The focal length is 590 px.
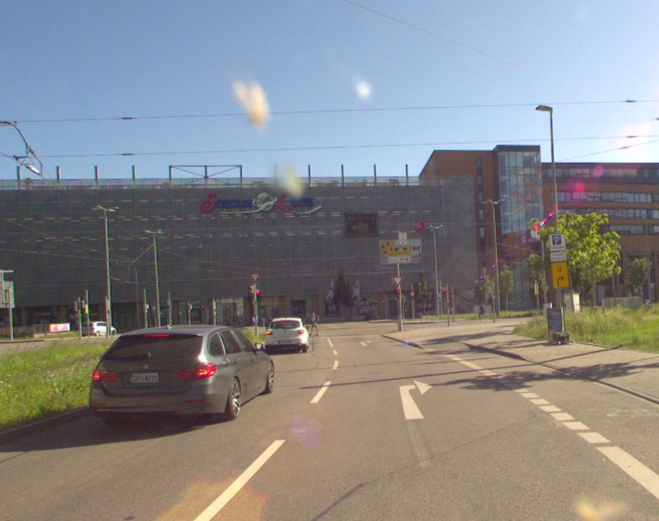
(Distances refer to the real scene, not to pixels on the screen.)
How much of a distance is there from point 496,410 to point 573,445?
2530 millimetres

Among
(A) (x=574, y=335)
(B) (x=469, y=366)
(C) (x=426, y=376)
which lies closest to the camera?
(C) (x=426, y=376)

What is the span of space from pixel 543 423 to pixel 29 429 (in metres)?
6.83

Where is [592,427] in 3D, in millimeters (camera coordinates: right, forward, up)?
(3246, 6629, -2017)

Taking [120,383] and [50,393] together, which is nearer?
[120,383]

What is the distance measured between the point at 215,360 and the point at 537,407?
4673mm

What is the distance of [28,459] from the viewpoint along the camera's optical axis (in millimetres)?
7338

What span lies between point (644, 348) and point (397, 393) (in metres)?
8.83

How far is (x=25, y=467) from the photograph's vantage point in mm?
6828

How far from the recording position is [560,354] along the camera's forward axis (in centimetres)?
1617

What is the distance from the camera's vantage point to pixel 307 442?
6.94 meters

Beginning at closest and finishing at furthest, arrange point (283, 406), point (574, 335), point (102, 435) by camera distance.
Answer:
point (102, 435)
point (283, 406)
point (574, 335)

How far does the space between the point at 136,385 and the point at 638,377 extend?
8.60 m

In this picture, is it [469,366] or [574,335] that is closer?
[469,366]

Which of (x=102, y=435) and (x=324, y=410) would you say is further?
(x=324, y=410)

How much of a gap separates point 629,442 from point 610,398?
3.22 meters

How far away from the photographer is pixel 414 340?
93.6 feet

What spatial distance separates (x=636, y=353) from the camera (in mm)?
14140

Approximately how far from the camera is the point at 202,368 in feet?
26.5

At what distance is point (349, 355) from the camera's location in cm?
2113

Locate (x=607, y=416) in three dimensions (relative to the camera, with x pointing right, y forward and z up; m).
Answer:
(3.73, 7.19, -2.05)

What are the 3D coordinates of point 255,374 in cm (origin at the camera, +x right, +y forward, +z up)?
(-112, 1023, -191)

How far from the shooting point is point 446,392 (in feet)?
33.8
